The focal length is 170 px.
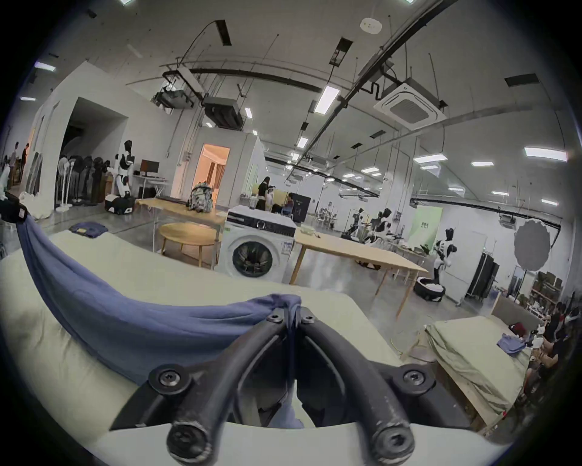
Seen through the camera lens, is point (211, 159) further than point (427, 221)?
Yes

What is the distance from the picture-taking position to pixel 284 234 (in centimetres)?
139.5

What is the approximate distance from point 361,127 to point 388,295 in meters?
6.967

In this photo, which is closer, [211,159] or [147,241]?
[147,241]

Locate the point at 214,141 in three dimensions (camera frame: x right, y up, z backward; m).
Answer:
(-2.835, 3.362, -5.395)

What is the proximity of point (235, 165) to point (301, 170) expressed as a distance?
333.7 cm

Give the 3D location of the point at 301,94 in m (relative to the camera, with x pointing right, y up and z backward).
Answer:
(0.395, 5.200, -5.137)

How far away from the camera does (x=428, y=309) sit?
7.274ft

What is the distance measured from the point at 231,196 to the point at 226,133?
242.3cm

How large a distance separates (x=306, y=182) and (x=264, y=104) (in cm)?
420.5

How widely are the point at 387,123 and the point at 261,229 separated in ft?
22.832

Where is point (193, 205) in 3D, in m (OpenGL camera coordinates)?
(-0.924, 0.259, -1.451)

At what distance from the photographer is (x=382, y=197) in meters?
6.082

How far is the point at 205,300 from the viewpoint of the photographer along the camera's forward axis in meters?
0.634

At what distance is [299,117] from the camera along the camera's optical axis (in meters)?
7.093

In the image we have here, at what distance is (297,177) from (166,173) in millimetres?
5653

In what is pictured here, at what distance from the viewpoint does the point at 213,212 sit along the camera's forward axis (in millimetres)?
1579

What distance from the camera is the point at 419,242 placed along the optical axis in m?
3.890

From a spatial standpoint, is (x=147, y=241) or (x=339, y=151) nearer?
(x=147, y=241)

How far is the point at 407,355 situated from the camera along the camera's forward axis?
1086mm

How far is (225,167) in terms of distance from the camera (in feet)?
18.571

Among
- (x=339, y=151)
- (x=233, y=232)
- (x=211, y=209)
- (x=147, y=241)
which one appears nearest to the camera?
(x=233, y=232)

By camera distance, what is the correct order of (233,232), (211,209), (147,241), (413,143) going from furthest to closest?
(413,143) → (147,241) → (211,209) → (233,232)
